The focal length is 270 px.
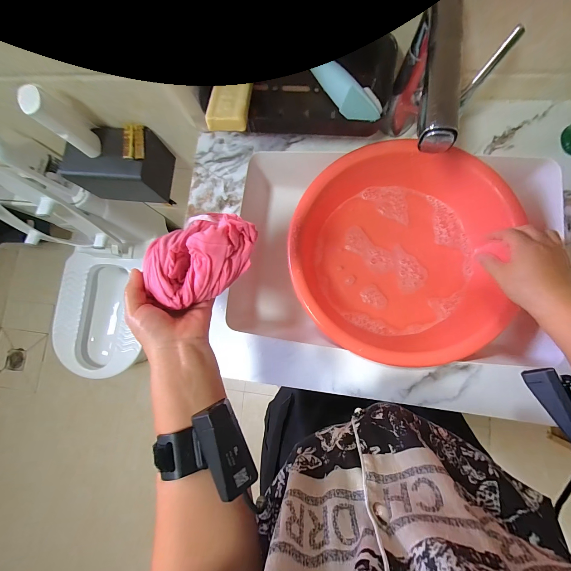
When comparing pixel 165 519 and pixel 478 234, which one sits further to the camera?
pixel 478 234

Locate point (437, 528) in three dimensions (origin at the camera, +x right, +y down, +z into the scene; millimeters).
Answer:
(101, 160, 176)

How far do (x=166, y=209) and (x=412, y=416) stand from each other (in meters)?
1.15

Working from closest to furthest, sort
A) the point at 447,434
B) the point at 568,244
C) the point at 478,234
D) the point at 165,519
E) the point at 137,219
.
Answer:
the point at 165,519, the point at 447,434, the point at 568,244, the point at 478,234, the point at 137,219

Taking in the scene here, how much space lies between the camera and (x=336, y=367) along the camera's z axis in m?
0.42

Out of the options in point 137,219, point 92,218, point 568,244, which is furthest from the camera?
point 137,219

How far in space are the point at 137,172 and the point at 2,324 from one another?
128.0cm

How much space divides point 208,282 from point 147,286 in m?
0.07

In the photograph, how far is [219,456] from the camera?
0.682 ft

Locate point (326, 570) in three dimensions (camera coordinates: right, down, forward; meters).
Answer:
(0.029, 0.201, 0.188)

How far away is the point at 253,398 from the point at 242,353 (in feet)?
2.67

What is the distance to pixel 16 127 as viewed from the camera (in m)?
0.62

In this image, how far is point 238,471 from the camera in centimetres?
21.3

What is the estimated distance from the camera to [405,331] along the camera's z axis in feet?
1.57

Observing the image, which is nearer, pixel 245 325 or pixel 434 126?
pixel 434 126

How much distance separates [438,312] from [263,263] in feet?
1.12

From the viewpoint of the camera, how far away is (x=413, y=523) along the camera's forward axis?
0.603 ft

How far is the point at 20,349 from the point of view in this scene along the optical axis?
1.34 metres

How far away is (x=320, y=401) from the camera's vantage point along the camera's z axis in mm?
475

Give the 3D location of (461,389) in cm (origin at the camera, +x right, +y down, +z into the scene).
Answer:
(26.1, 15.5, 39.5)

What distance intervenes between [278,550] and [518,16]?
0.60m

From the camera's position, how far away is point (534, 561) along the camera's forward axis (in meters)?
0.18

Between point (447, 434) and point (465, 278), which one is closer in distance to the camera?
point (447, 434)
